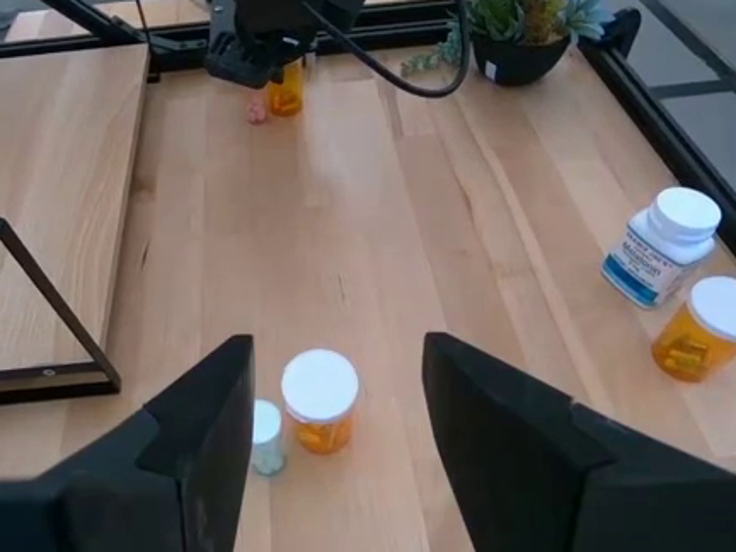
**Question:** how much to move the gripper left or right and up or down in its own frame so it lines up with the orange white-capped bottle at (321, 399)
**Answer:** right: 4 mm and down: 129 mm

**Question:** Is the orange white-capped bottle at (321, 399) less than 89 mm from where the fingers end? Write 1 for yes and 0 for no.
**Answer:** 0

